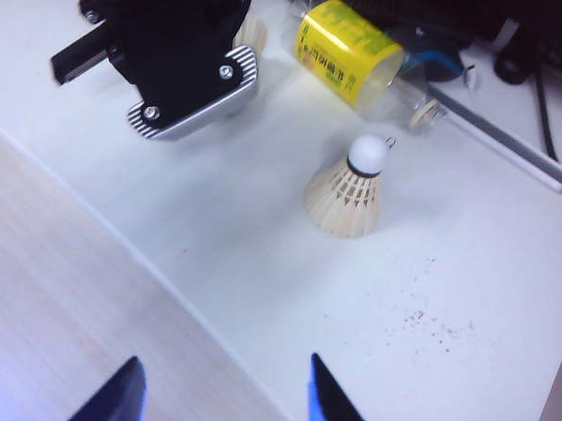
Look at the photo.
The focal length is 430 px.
Viewing the camera frame through a mirror by mistake, on which side of the gripper would the shuttlecock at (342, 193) seem to be, left or right? Answer: Left.
If the image is covered over from the bottom upward, is the bottle at (361, 64) hidden before the shuttlecock? Answer: No.
